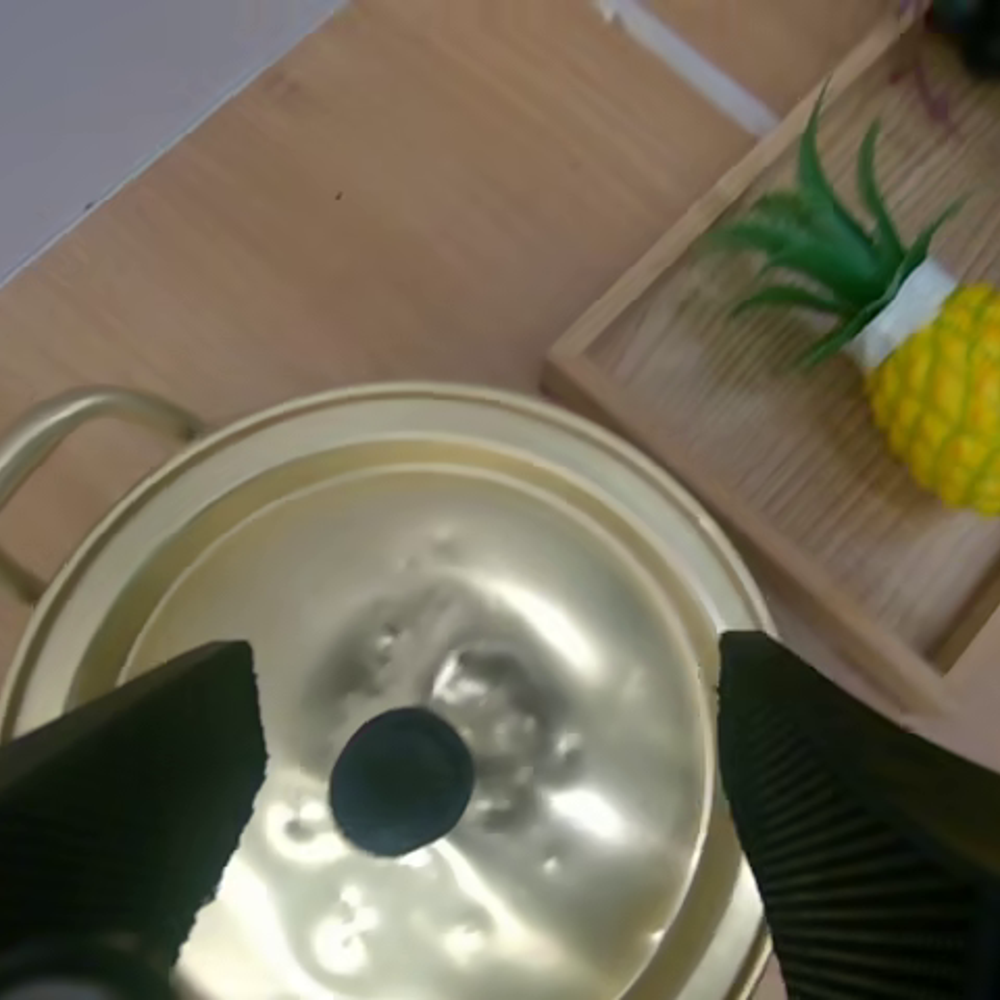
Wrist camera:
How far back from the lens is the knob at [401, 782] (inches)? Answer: I'd estimate 5.8 in.
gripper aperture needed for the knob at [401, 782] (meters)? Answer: I'd say 0.028 m.
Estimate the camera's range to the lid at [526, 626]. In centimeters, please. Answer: 18.2 cm, roughly.
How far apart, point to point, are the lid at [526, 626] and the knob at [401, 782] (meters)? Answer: That's roughly 0.047 m.
